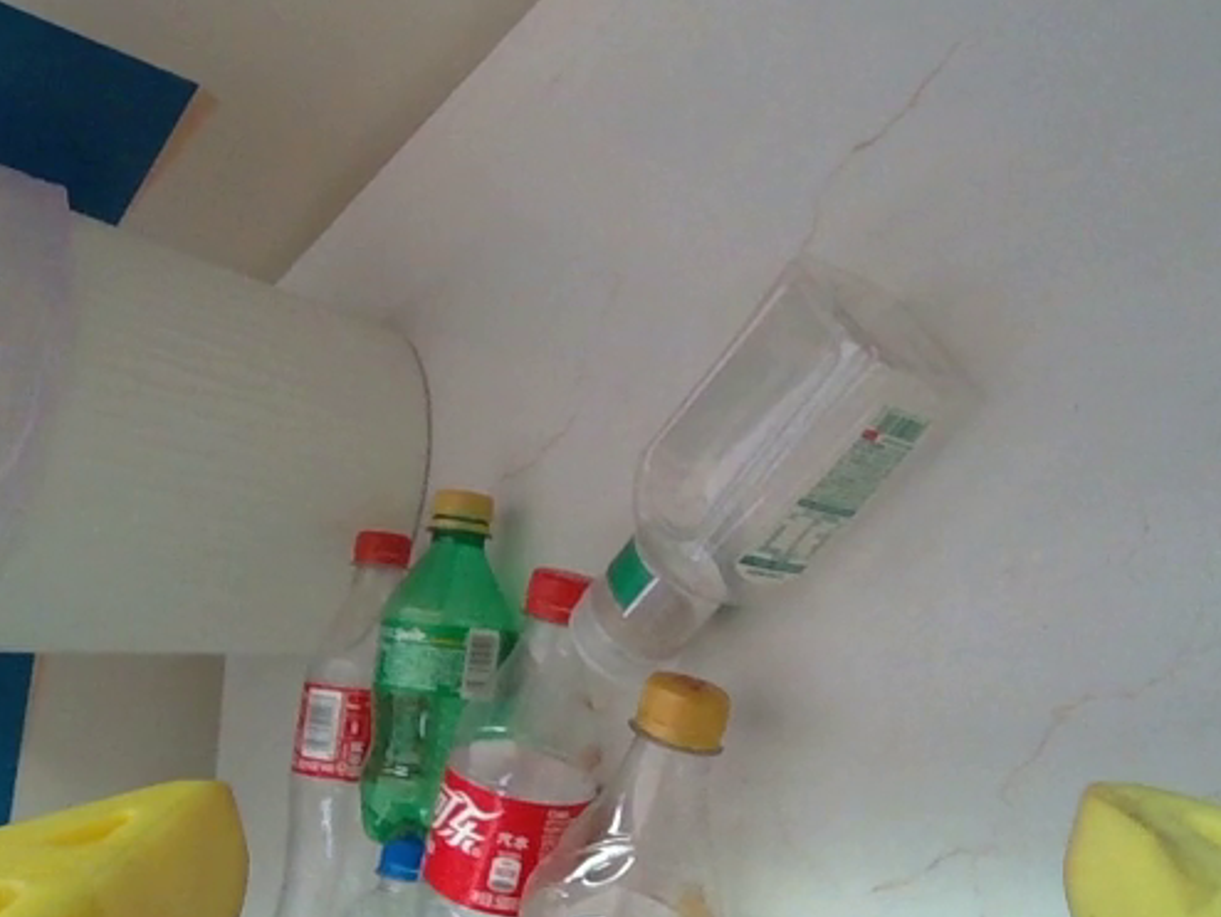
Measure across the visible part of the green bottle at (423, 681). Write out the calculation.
Real size: about 13.0 cm
Edge pixels: (364, 812), (484, 549)
Apparent size = sqrt((484 - 364)^2 + (812 - 549)^2) = 289 px
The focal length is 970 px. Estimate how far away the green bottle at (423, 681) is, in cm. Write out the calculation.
Depth = focal length * real size / apparent size = 970 * 13.0 / 289 = 43.6 cm
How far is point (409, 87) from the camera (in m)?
0.66
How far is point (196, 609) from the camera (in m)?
0.51
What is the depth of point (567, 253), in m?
0.50
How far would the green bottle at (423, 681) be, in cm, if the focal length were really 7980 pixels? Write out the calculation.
Depth = focal length * real size / apparent size = 7980 * 13.0 / 289 = 359.0 cm
